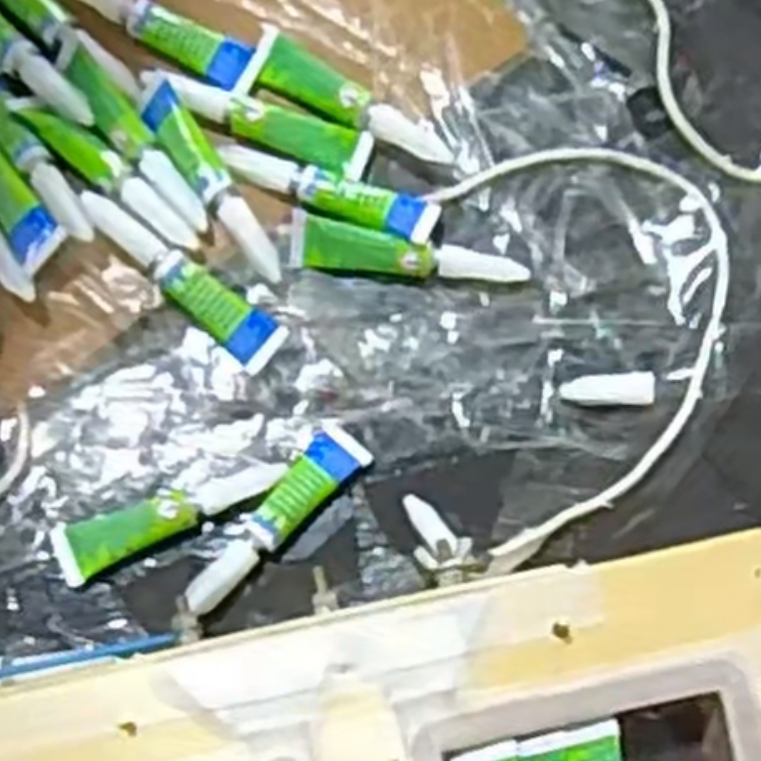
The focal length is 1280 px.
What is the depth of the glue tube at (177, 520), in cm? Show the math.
Edge pixels: (50, 550), (284, 470)
True span ≈ 8.4 cm
Span in the image = √((284 − 50)² + (550 − 470)²) = 247 px
Depth = focal length × true span ÷ span in the image = 1280 × 8.4 ÷ 247 = 43.5 cm
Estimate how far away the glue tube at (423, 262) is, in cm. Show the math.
Edge pixels: (288, 233), (526, 284)
True span ≈ 8.5 cm
Span in the image = √((526 − 288)² + (284 − 233)²) = 243 px
Depth = focal length × true span ÷ span in the image = 1280 × 8.5 ÷ 243 = 44.8 cm
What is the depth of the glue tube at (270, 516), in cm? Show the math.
Edge pixels: (179, 614), (360, 441)
True span ≈ 8.4 cm
Span in the image = √((360 − 179)² + (614 − 441)²) = 250 px
Depth = focal length × true span ÷ span in the image = 1280 × 8.4 ÷ 250 = 43.0 cm
